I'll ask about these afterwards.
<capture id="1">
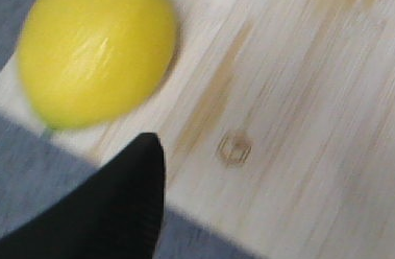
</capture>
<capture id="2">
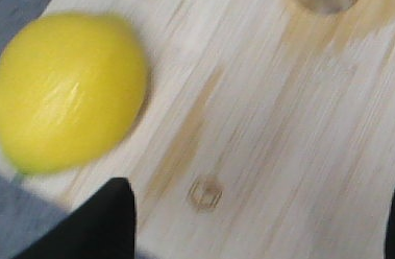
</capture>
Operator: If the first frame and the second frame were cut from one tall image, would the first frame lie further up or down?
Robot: down
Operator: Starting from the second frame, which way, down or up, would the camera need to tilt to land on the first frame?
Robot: down
